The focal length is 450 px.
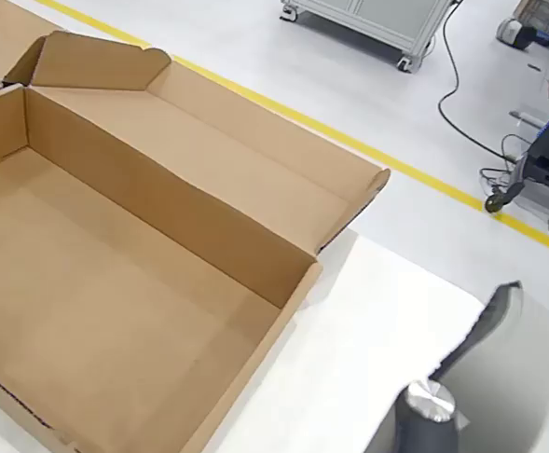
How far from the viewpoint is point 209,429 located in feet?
0.780

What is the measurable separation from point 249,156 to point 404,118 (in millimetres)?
2019

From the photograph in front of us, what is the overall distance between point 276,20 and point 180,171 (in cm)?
290.5

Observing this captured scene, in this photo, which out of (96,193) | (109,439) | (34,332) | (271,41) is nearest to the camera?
(109,439)

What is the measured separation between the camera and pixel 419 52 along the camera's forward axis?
289.8 cm

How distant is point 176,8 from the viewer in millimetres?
2650

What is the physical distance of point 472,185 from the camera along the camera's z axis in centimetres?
207.2

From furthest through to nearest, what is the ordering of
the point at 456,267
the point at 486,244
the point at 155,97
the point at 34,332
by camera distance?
the point at 486,244 → the point at 456,267 → the point at 155,97 → the point at 34,332

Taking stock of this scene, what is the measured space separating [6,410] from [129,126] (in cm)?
27.9

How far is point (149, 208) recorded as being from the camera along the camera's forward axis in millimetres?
416

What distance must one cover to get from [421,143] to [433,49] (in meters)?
1.597

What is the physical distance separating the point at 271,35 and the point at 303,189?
2501 millimetres

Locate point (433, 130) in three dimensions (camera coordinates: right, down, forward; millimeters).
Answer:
(767, -472, 2403)

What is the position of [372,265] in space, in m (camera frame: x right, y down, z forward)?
(0.100, 0.043, 0.505)

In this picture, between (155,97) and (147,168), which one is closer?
(147,168)

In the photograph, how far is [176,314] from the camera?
36.1cm

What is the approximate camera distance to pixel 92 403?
0.935 ft

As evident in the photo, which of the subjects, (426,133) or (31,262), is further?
(426,133)

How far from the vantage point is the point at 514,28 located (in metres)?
4.040

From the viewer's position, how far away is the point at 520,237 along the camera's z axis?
1.883m

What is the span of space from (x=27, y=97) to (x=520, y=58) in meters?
4.326

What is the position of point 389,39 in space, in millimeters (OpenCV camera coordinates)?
(672, -1144, 2957)

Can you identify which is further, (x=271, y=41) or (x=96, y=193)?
(x=271, y=41)
